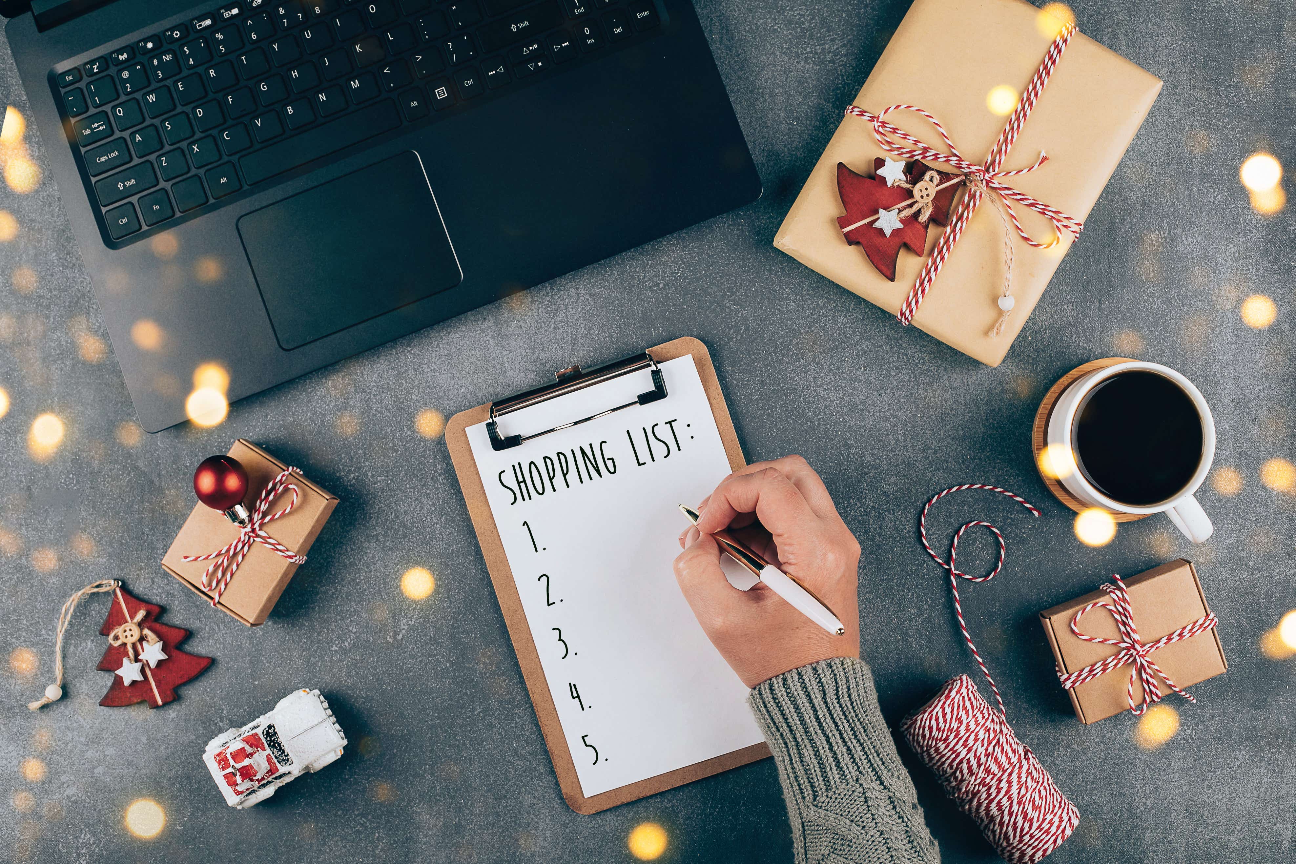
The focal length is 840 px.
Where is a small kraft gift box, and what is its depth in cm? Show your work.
Pixel: (1134, 641)
Edge pixels: (1058, 672), (1211, 611)
Apparent span = √((1211 - 1058)² + (672 - 611)²) = 165 px
Physical span ≈ 9.2 cm
Depth = focal length · physical span / apparent span = 840 · 9.2 / 165 = 46.8 cm
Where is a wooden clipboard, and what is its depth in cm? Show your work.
Pixel: (520, 617)
Edge pixels: (563, 372), (598, 811)
Apparent span = √((598 - 563)² + (811 - 372)²) = 440 px
Physical span ≈ 25.5 cm
Depth = focal length · physical span / apparent span = 840 · 25.5 / 440 = 48.7 cm
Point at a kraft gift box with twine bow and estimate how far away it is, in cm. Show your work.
Pixel: (254, 553)
Edge pixels: (205, 596), (301, 474)
Apparent span = √((301 - 205)² + (596 - 474)²) = 155 px
Physical span ≈ 8.7 cm
Depth = focal length · physical span / apparent span = 840 · 8.7 / 155 = 47.1 cm
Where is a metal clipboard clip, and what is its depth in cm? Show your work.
Pixel: (572, 386)
Edge pixels: (486, 425), (660, 368)
Apparent span = √((660 - 486)² + (425 - 368)²) = 183 px
Physical span ≈ 10.6 cm
Depth = focal length · physical span / apparent span = 840 · 10.6 / 183 = 48.7 cm
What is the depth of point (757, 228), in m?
0.50
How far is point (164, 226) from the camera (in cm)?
46.5
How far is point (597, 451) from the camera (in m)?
0.49
